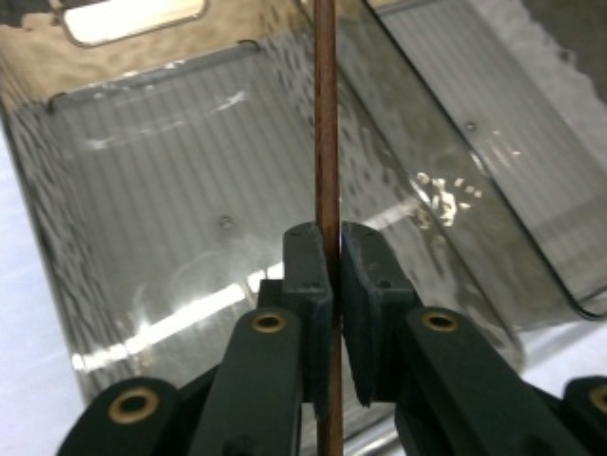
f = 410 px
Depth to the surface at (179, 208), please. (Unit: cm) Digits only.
24.6

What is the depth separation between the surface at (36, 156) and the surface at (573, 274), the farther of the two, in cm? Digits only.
6.8

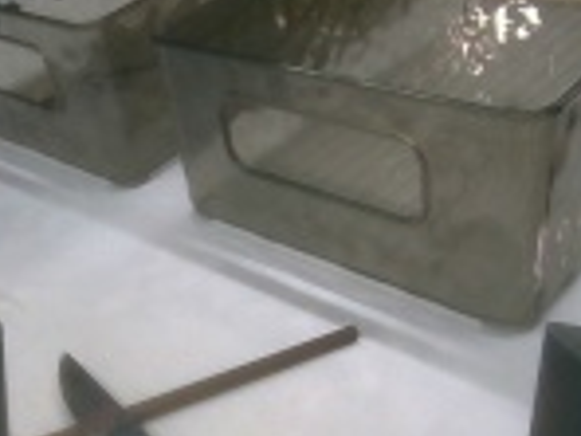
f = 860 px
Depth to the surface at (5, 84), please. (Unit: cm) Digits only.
40.4

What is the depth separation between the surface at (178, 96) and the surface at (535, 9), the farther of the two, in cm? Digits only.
16.2

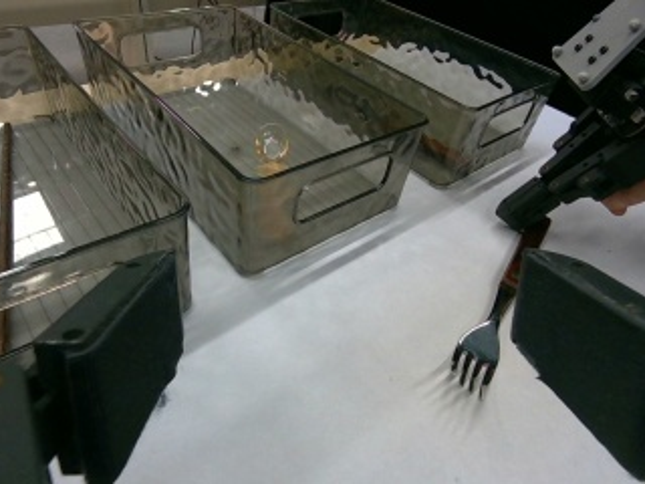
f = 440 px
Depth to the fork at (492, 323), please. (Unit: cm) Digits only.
26.5

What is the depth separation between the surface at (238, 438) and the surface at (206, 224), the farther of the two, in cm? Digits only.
8.4

